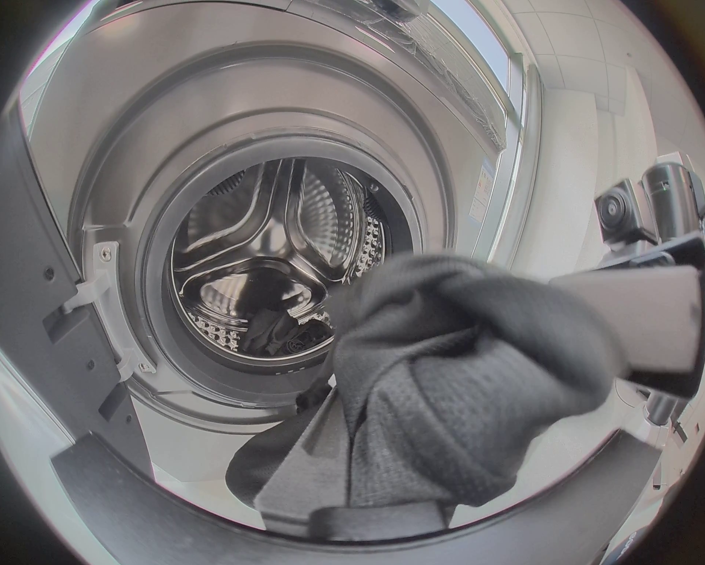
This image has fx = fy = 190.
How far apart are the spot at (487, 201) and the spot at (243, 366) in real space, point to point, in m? 0.483
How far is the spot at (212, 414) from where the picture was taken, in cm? 18.0
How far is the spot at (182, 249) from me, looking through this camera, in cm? 31.8
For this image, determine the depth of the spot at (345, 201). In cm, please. 48.1
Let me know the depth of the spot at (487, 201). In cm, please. 28.3
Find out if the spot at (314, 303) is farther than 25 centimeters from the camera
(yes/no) yes
